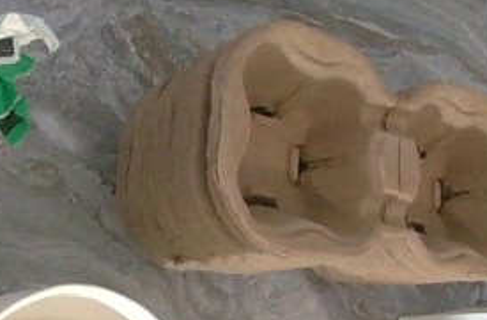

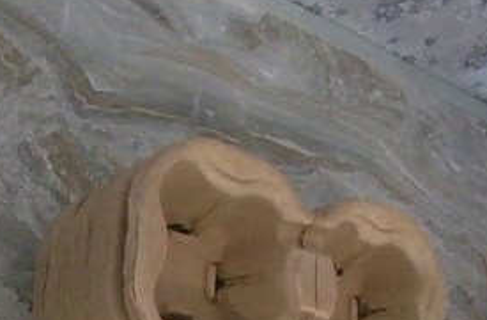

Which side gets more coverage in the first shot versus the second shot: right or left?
Left.
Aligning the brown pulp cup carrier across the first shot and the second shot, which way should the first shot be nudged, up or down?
Down.
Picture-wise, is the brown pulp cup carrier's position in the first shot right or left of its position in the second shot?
Right.
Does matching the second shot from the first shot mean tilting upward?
Yes.
